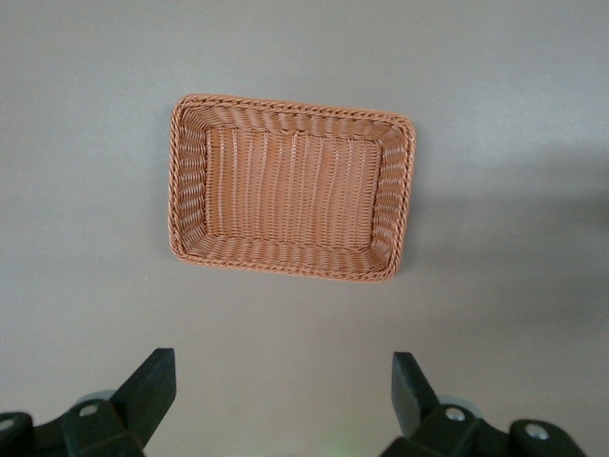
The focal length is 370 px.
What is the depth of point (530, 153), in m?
0.57
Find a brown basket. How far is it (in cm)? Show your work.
Pixel: (284, 186)
Endpoints: (169, 175), (409, 200)
Apparent span = √((409 − 169)² + (200 − 175)²) = 241 px
Physical span ≈ 34.7 cm
Distance from the camera = focal length × physical span ÷ apparent span = 370 × 34.7 ÷ 241 = 53.3 cm
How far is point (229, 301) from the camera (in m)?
0.63
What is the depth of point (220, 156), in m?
0.58
